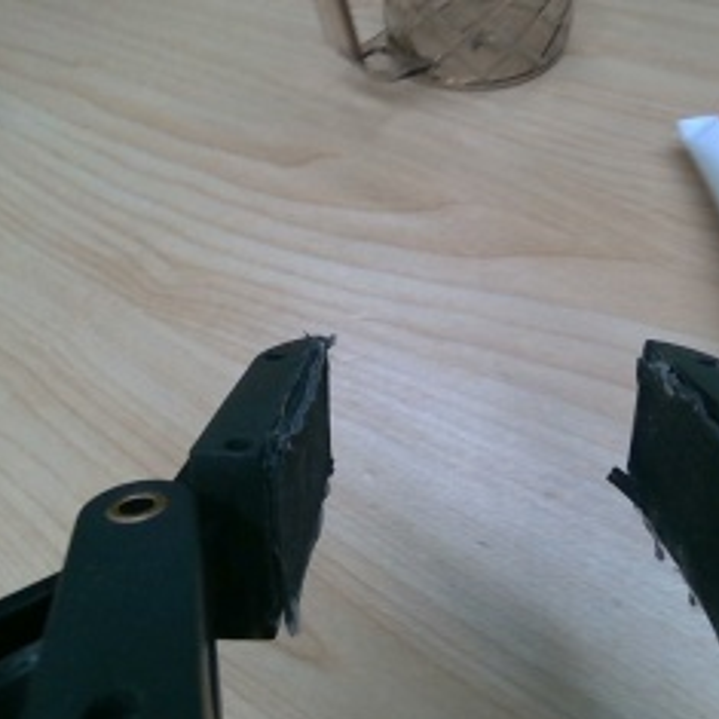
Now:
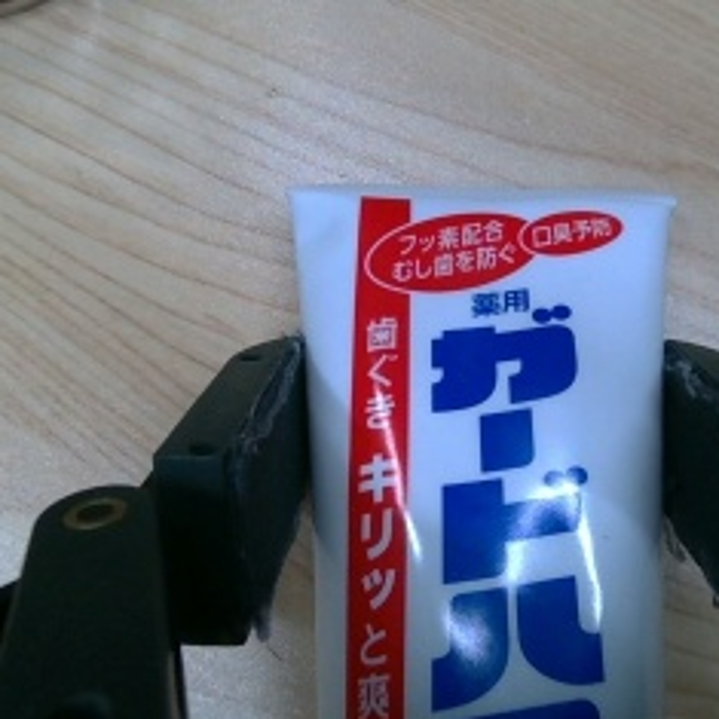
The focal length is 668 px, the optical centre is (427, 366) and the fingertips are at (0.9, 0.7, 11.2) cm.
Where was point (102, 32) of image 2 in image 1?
[554, 91]
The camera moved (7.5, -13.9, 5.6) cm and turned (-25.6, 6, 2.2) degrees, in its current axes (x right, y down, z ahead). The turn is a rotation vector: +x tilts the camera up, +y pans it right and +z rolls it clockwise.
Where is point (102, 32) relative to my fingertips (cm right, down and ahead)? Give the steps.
Match in image 1: (554, 91)
Lens distortion: small
Without the rotation = (554, 91) rotated by (25.6, -6, -2.2) degrees = (494, -371)
Disparity in y = -371 − 32 = -403 px
Pixels from centre = -371 − 366 = -737 px
Depth = (focal length × move down − pixels from centre × move ahead) ÷ disparity = (668 × (-13.9) − (-737) × 5.6) ÷ (-403) = (-9285.2 − (-4127.2)) ÷ (-403) = -5158 ÷ (-403) = 12.8 cm
Right of the camera = (x − centre x) × depth ÷ focal length = (102 − 427) × 12.8 ÷ 668 = -6.2 cm
Down from the camera = (y − centre y) × depth ÷ focal length = (32 − 366) × 12.8 ÷ 668 = -6.4 cm
From the fingertips = (right, down, depth) − fingertips = (-6.2, -6.4, 12.8) − (0.9, 0.7, 11.2) = (-7.1, -7.1, 1.6) cm
Would closing now pinch that exact spot? no
